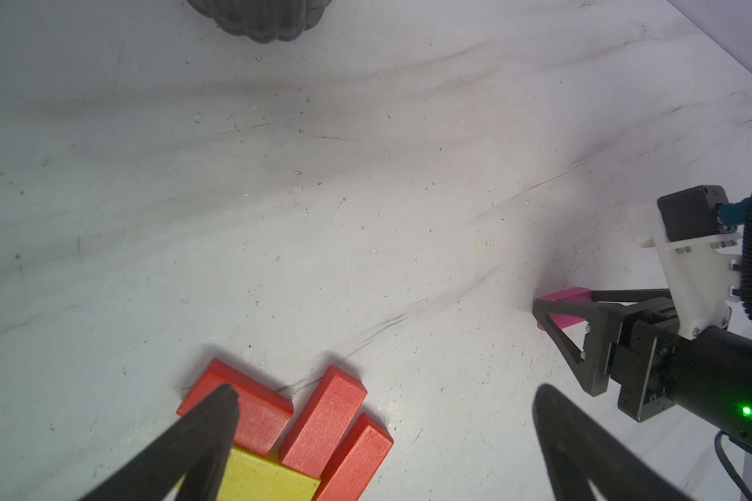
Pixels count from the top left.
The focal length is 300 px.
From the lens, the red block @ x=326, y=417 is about 19.9 cm away.
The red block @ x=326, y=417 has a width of 3.3 cm.
